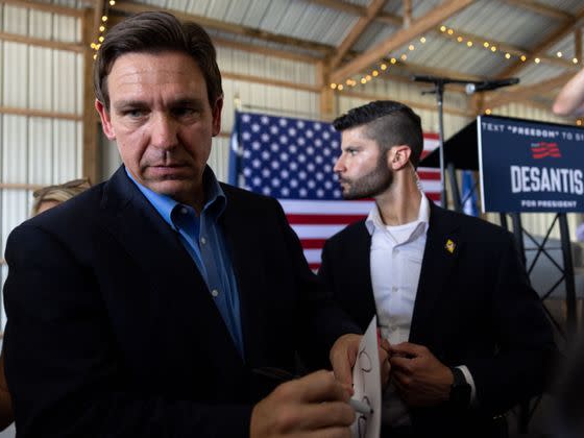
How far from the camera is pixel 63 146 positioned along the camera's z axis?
25.4 ft

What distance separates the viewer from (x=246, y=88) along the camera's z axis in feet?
30.1

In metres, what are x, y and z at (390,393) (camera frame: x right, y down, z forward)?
(0.29, 0.51, 1.45)

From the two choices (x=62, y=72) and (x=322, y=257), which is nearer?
(x=322, y=257)

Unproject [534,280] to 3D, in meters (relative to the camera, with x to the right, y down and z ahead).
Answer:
(2.72, 0.68, 5.58)

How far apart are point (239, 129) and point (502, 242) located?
4148 millimetres

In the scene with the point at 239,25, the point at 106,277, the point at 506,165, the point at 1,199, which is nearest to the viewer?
the point at 106,277

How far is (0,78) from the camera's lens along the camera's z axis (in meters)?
7.35

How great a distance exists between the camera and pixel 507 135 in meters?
2.53

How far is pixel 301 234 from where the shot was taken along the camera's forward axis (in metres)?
5.18

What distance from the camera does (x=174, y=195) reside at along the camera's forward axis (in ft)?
3.61

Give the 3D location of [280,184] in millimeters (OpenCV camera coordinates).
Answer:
(-135, -392, 5561)

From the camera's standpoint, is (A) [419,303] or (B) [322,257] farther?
(B) [322,257]

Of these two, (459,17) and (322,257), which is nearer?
(322,257)

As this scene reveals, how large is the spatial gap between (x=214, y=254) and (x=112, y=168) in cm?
749

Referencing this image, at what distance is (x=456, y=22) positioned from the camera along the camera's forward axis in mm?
9448

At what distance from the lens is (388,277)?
1.88 meters

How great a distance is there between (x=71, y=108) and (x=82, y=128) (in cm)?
37

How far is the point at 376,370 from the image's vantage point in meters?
0.86

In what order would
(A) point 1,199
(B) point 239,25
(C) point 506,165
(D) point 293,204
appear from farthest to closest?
(B) point 239,25, (A) point 1,199, (D) point 293,204, (C) point 506,165

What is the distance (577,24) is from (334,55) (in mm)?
5159

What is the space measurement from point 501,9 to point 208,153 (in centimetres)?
1024

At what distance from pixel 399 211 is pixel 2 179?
23.5ft
